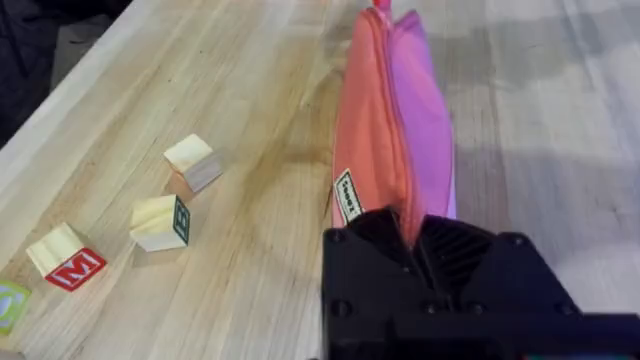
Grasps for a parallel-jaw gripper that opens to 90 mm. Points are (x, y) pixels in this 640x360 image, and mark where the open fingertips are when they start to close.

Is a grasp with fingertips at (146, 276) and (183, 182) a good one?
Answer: No

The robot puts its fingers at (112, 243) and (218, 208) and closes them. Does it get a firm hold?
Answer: Yes

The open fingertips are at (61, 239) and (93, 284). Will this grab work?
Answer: Yes

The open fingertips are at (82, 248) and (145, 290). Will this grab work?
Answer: No

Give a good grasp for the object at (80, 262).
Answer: [[33, 293], [115, 231]]

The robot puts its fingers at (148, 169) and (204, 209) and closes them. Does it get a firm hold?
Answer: No

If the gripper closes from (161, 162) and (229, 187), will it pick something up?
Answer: Yes

